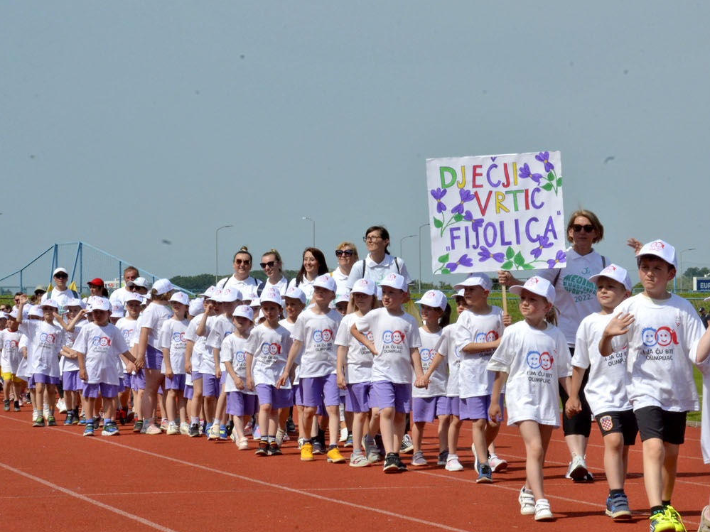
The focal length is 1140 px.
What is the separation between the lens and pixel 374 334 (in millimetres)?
11688

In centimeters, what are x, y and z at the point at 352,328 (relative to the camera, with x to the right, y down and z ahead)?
(-2, 64, 1174)

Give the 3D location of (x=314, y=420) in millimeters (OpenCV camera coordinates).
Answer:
(-460, 1767, 13081)

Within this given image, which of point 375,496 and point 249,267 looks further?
point 249,267

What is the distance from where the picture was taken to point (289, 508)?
356 inches

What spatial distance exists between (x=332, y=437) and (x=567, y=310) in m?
3.30

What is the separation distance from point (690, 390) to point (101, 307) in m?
10.1

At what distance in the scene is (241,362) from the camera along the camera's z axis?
1387cm

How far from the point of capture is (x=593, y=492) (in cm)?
978

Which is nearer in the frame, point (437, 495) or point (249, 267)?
point (437, 495)

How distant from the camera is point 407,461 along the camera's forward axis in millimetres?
12494

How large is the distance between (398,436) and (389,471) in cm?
82

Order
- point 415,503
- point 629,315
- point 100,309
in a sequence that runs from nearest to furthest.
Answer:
point 629,315, point 415,503, point 100,309

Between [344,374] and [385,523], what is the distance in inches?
140

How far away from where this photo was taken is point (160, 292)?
16240 mm

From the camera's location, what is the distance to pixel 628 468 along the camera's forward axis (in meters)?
11.5

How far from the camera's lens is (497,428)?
11.0 m

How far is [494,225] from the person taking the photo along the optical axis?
39.7 ft

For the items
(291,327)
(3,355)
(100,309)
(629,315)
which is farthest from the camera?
(3,355)

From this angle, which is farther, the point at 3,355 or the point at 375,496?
the point at 3,355

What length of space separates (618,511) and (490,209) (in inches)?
185

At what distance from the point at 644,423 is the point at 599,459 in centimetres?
512

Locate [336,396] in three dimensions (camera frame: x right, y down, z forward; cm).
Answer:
(-20, 144, 1261)
